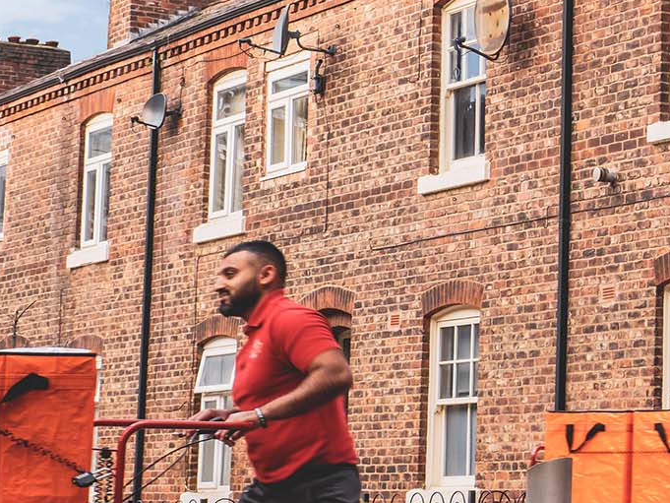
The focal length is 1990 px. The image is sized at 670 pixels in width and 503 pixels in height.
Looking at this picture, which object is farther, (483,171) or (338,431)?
(483,171)

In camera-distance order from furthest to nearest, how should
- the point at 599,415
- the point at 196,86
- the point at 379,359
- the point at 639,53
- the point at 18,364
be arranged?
the point at 196,86 → the point at 379,359 → the point at 639,53 → the point at 599,415 → the point at 18,364

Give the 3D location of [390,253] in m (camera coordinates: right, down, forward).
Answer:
(0.62, 0.02, 22.42)

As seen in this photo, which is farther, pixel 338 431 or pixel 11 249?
pixel 11 249

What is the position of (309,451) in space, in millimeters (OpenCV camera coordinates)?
(-90, 718, 7210)

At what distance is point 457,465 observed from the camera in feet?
69.6

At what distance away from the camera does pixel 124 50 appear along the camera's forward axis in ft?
93.4

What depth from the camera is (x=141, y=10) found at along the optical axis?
3026 centimetres

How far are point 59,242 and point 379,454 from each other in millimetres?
8916

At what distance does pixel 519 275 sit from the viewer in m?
20.2

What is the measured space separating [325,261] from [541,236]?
4.33 m

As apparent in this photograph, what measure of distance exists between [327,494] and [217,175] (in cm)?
1916

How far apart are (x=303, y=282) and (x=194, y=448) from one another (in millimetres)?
3245

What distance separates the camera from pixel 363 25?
2343 cm

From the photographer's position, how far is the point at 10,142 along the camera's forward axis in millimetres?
31660

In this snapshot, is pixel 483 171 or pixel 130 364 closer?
pixel 483 171

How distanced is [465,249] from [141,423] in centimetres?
1406

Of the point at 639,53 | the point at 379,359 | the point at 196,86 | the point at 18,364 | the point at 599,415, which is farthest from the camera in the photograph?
the point at 196,86

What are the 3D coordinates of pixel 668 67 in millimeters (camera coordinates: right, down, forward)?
(3145, -1749, 18628)

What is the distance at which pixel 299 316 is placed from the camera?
285 inches

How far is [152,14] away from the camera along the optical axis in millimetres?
30351

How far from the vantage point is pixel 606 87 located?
63.2 feet

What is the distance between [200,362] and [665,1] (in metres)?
9.43
